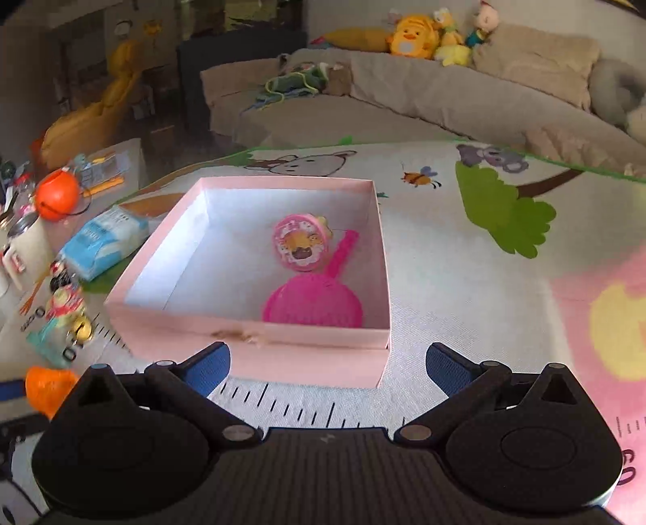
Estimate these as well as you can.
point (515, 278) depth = 11.6 inches
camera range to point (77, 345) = 8.3 inches
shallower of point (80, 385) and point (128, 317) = point (80, 385)
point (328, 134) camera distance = 35.3 inches
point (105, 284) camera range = 10.8 inches
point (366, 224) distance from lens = 12.7 inches
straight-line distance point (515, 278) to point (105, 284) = 18.3 inches
